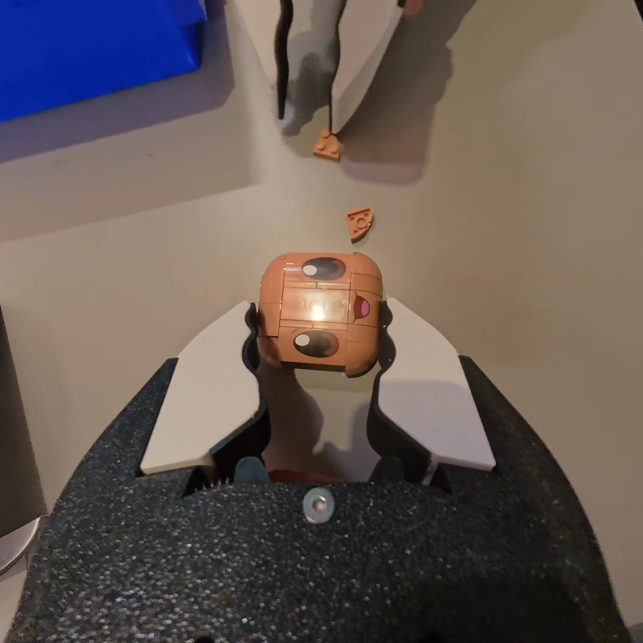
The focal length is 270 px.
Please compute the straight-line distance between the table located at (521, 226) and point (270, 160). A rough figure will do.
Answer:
15 centimeters.
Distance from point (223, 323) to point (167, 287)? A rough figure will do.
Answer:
8 centimeters.
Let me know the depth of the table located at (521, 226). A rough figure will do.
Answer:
14 centimeters.
